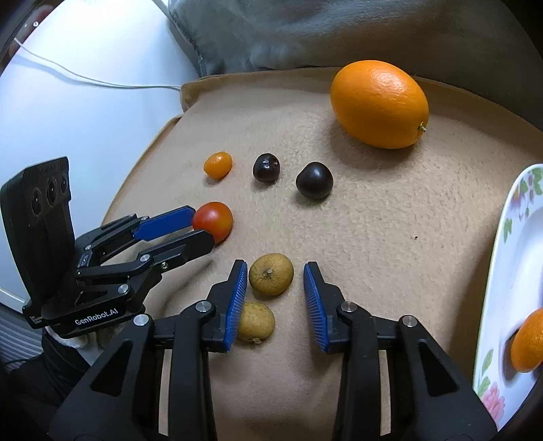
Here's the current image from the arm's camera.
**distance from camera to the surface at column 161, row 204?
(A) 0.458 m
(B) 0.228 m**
(B) 0.228 m

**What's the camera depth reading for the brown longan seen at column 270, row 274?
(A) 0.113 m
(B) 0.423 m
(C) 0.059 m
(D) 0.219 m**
(A) 0.113 m

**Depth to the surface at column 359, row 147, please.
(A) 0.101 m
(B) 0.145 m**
(B) 0.145 m

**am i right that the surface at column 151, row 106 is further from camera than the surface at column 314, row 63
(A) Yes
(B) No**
(A) Yes

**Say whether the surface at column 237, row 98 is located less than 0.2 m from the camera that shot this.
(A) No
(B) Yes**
(A) No

